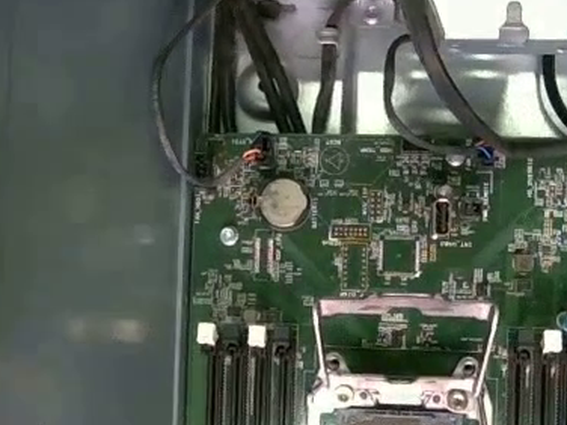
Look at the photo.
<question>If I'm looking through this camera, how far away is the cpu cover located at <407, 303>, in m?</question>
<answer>I'd say 0.188 m.</answer>
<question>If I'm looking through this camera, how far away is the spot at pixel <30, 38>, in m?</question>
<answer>I'd say 0.157 m.</answer>
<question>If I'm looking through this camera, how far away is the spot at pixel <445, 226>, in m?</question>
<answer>I'd say 0.230 m.</answer>
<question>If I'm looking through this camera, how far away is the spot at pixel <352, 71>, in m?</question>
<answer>I'd say 0.271 m.</answer>
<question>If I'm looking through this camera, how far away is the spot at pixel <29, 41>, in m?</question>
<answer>I'd say 0.156 m.</answer>
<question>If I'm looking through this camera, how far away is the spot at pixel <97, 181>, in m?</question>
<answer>I'd say 0.189 m.</answer>
